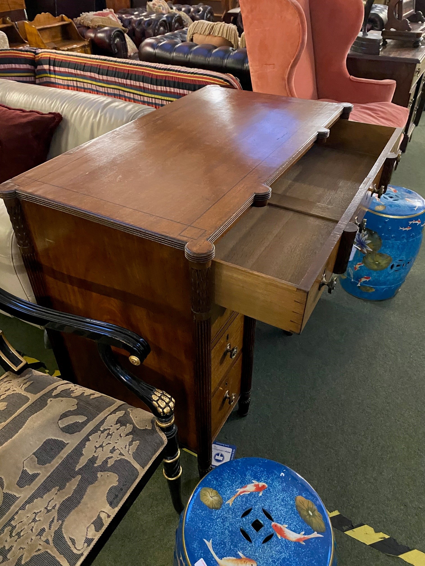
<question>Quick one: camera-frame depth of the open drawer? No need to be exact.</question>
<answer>1.5 metres.</answer>
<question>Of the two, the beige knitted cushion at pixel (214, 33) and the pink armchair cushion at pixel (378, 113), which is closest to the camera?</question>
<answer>The pink armchair cushion.</answer>
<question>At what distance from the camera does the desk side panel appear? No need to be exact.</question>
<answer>1.5 metres.</answer>
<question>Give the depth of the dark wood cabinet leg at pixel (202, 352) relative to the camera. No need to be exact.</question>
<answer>1.5 metres.</answer>
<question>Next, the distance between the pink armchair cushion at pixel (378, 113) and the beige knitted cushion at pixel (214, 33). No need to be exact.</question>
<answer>2.6 metres.</answer>
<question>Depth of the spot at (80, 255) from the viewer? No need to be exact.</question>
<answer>1.5 metres.</answer>
